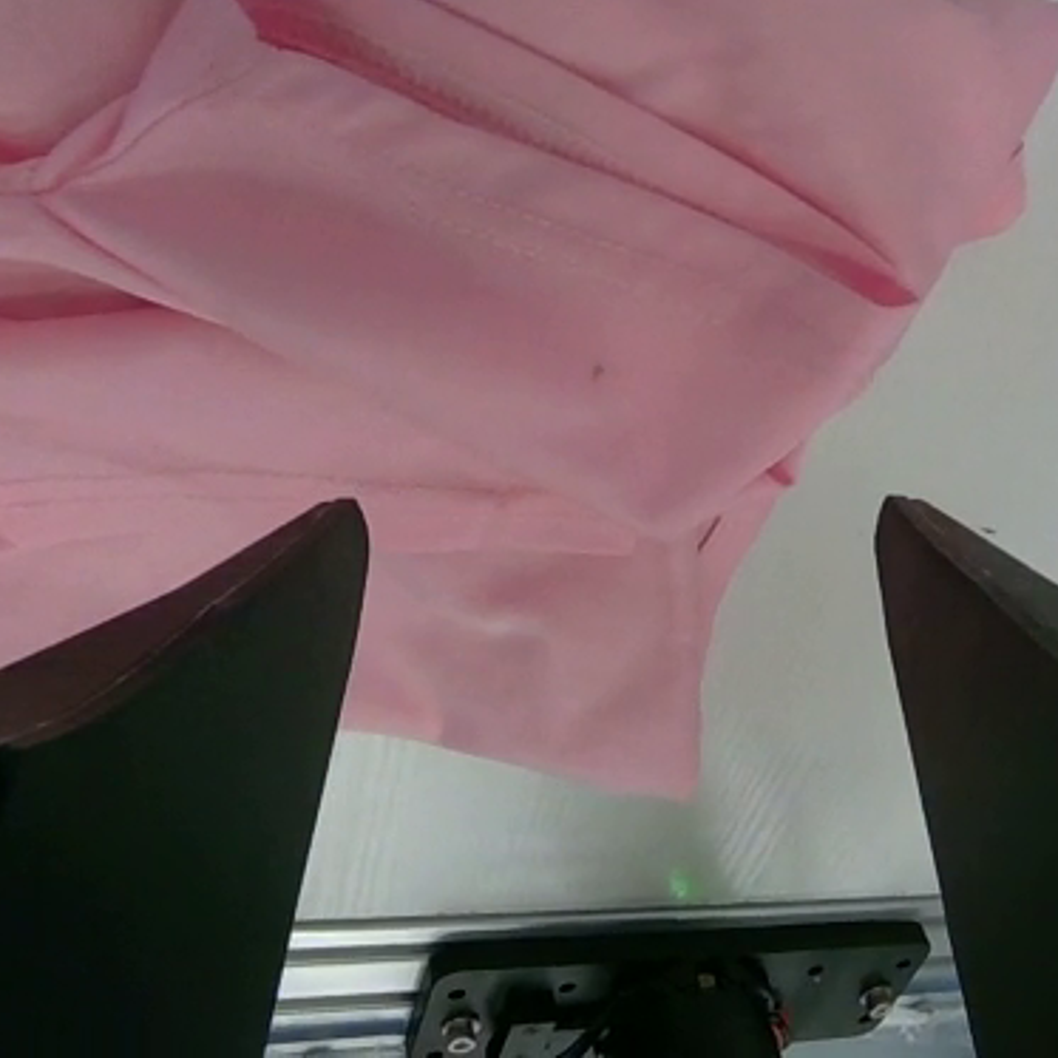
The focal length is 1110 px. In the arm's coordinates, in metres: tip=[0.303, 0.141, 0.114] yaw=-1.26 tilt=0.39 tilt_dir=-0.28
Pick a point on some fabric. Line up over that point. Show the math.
Fabric: at (222, 148)
Spot straight below the gripper: (520, 241)
Error right in the picture ≈ -0.054 m
Error up in the picture ≈ 0.026 m
Picture right, in the arm's axes = (cos(yaw), sin(yaw)) = (cos(-1.26), sin(-1.26)) = (0.306, -0.952)
Picture up, in the arm's axes = (-sin(yaw), cos(yaw)) = (0.952, 0.306)
Move = error right * picture right + error up * picture up = -0.054 * (0.306, -0.952) + 0.026 * (0.952, 0.306) = (0.008, 0.059) m
New position = tip + move = (0.303, 0.141) + (0.008, 0.059) = (0.311, 0.200) m
Distance to move = sqrt(0.008^2 + 0.059^2) = 0.060 m
Lined up to begin with (within 0.02 m)? 0.060 >= 0.02, so no
